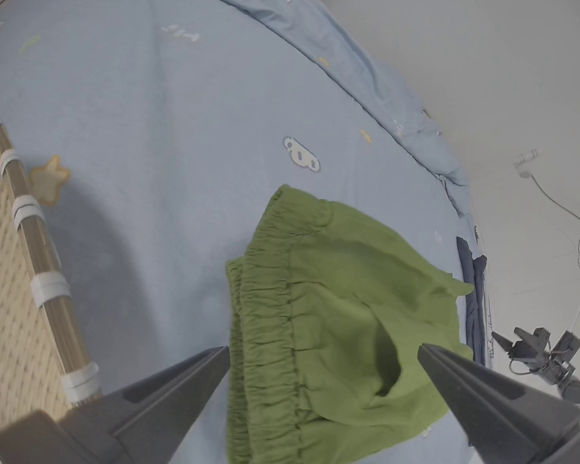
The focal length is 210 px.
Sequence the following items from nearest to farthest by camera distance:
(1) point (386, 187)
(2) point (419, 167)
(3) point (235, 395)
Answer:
(3) point (235, 395), (1) point (386, 187), (2) point (419, 167)

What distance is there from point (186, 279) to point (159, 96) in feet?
0.527

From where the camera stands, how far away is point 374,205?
285 millimetres

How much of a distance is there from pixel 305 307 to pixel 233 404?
79mm

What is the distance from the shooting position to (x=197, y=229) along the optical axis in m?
0.141

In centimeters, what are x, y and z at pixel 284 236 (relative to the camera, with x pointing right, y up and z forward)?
(-0.3, -0.2, 12.1)

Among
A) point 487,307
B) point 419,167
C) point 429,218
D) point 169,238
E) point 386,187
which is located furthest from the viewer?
point 487,307

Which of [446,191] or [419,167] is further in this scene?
[446,191]

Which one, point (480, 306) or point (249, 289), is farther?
point (480, 306)

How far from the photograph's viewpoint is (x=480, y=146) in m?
1.026

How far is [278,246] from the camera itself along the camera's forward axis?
0.401ft

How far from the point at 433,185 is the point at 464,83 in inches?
45.89

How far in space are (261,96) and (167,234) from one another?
19.3 centimetres

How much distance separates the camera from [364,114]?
1.295 feet

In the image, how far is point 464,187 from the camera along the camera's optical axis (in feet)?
2.194

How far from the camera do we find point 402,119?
0.444 m

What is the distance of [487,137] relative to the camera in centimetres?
99.2

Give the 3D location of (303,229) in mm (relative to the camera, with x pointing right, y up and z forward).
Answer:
(7, 2, 118)

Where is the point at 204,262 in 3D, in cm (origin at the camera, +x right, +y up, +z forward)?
(-5.9, -2.0, 13.6)

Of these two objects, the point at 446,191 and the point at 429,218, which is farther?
the point at 446,191

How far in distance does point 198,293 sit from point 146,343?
45 millimetres

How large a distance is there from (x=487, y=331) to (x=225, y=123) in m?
1.149

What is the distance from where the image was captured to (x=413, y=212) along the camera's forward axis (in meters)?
0.371
